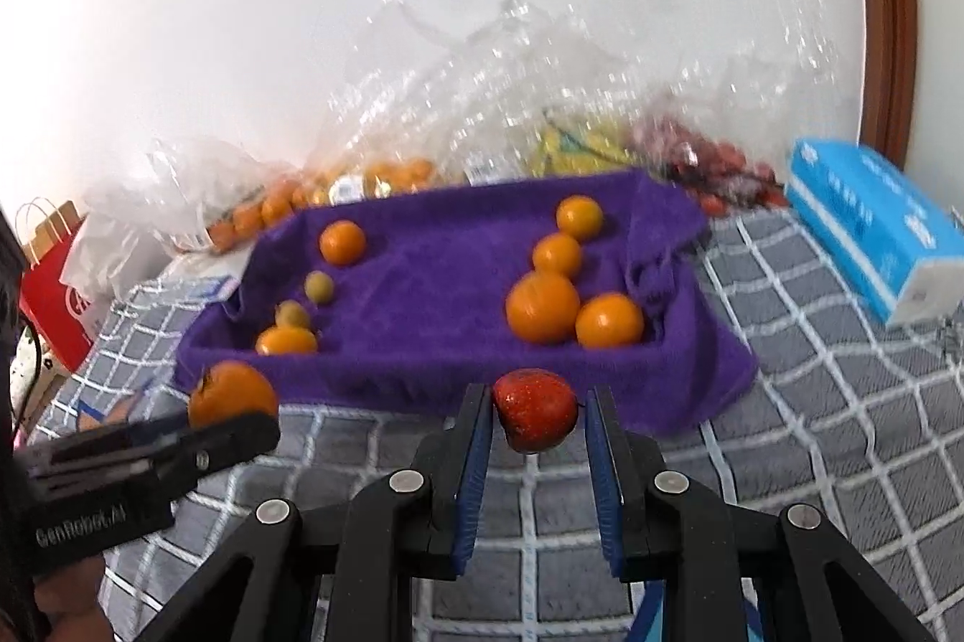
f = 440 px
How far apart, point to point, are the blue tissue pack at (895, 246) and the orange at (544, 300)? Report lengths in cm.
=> Close to 21 centimeters.
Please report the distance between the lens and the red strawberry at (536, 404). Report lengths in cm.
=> Maybe 11 centimeters.
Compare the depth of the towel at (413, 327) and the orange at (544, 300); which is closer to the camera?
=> That's the orange.
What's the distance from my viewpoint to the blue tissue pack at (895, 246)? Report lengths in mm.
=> It's about 197 millimeters away.
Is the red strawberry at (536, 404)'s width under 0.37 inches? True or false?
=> False
